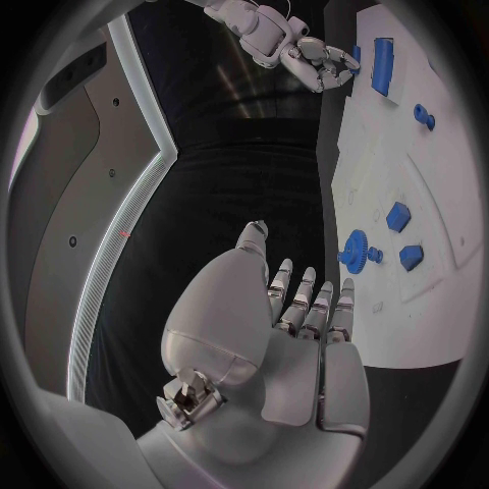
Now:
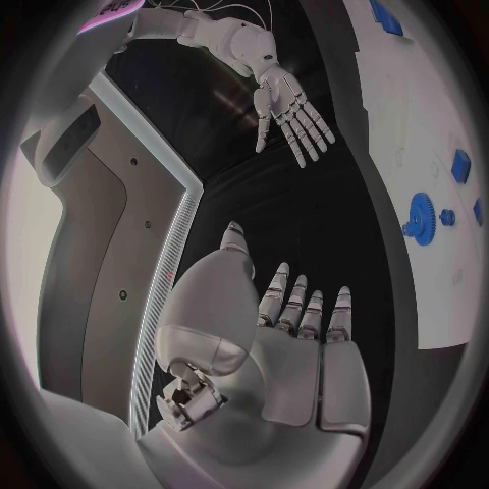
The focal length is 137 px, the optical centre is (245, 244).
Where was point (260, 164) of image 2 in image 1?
[238, 157]
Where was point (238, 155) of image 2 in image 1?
[220, 138]
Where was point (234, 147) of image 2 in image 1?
[218, 128]
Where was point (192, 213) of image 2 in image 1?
[159, 177]
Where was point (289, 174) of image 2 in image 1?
[262, 179]
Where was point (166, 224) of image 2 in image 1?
[131, 179]
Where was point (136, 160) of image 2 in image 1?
[118, 101]
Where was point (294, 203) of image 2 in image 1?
[258, 203]
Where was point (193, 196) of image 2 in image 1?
[165, 160]
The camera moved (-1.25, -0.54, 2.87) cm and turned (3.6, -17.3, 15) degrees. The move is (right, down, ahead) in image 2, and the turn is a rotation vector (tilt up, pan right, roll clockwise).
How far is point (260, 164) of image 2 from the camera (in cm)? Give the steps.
Match in image 1: (238, 157)
Lens distortion: too large to triangulate
Estimated depth ≈ 112.1 cm
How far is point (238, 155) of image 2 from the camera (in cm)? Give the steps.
Match in image 1: (220, 138)
Lens distortion: too large to triangulate
Estimated depth ≈ 132.2 cm
